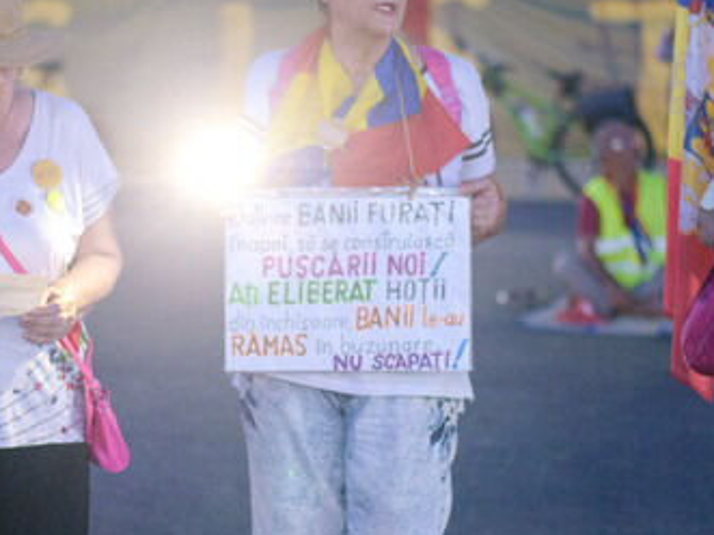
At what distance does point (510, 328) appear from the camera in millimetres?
12878

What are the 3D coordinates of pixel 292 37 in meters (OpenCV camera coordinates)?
(-0.70, -2.46, 21.88)

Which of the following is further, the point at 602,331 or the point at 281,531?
the point at 602,331

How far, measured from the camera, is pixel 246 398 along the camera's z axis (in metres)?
4.78

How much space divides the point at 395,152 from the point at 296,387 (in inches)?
23.2

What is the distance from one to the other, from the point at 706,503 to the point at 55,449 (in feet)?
14.1

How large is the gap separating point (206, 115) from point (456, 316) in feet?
58.2

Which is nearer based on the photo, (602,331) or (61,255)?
(61,255)

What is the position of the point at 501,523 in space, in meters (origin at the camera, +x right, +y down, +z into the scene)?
(0.56, 0.99, 7.89)

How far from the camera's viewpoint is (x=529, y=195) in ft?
72.1

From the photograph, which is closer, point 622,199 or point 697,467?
point 697,467

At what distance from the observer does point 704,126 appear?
5210 millimetres

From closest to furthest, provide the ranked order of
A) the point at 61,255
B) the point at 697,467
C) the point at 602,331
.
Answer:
the point at 61,255 < the point at 697,467 < the point at 602,331

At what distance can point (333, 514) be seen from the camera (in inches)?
184

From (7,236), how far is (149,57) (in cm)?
1780

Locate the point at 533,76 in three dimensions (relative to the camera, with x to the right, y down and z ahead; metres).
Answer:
(1.86, -2.01, 21.71)

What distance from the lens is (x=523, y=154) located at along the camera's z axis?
2360cm

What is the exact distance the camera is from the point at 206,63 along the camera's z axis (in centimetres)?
2214

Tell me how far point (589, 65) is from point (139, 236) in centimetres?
631

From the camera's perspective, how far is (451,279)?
469cm

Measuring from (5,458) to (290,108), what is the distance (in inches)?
41.2

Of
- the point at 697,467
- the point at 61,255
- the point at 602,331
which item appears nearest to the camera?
the point at 61,255

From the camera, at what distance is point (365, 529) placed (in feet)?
15.2
